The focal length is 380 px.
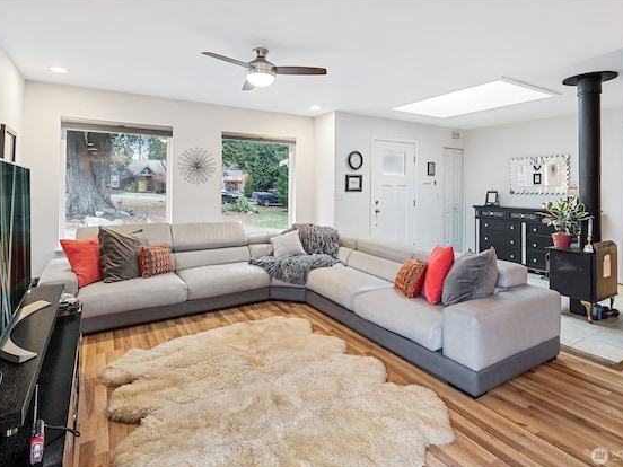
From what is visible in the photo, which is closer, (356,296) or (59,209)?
(356,296)

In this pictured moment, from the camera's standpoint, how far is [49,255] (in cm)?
419

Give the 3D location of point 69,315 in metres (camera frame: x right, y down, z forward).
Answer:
(-1.53, 0.52, 2.40)

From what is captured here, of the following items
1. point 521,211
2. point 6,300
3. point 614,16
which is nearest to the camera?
point 6,300

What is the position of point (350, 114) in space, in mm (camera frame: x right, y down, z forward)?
(572, -1743, 5556)

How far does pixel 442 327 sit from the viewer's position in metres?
2.50

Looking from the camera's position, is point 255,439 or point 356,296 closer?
point 255,439

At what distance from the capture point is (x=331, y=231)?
16.0 feet

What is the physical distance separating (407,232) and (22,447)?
5795 mm

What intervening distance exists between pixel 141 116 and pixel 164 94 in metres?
0.40

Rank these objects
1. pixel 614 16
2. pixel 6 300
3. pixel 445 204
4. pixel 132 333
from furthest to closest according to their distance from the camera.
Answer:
pixel 445 204 > pixel 132 333 > pixel 614 16 > pixel 6 300

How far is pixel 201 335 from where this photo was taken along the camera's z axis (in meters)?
3.19

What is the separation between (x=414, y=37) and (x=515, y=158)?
4.34m

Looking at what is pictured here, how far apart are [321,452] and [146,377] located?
1.33 m

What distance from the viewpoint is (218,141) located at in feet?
16.6

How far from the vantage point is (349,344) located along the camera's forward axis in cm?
311

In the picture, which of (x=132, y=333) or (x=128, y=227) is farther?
(x=128, y=227)

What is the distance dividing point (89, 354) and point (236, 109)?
3535mm

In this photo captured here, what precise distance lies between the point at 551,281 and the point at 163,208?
4.58 meters

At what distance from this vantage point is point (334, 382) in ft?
7.91

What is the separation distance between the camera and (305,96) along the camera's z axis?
14.9ft

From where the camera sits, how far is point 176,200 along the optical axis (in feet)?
15.9

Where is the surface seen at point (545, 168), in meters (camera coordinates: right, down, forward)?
(3.63, -1.00, 5.86)
